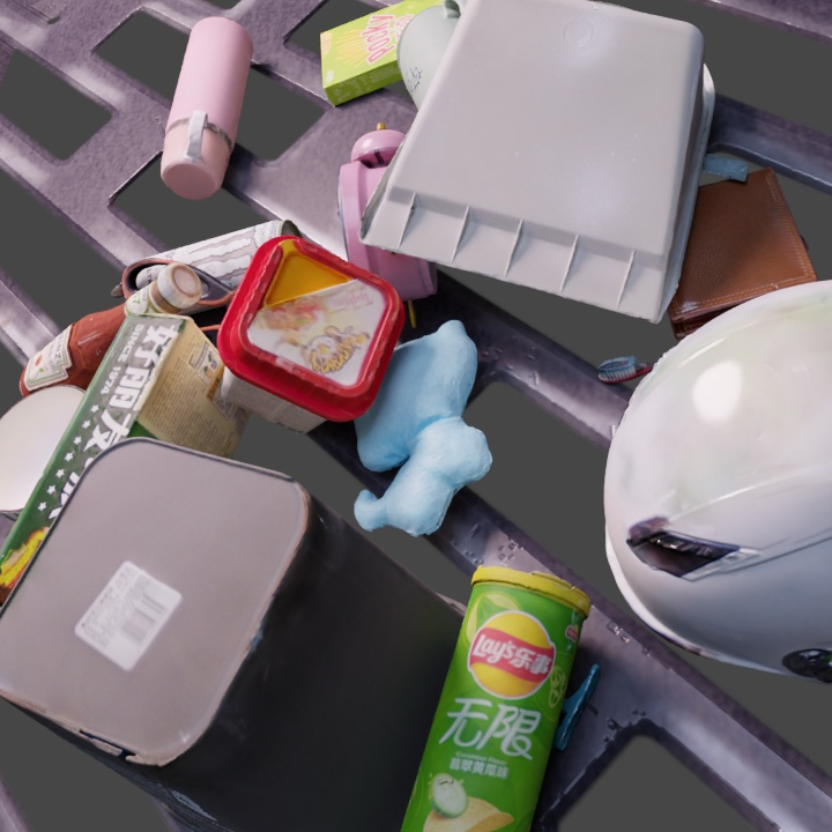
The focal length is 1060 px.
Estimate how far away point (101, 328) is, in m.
0.831
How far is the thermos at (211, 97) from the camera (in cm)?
102.9
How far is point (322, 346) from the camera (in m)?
0.712
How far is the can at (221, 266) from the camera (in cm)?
91.0
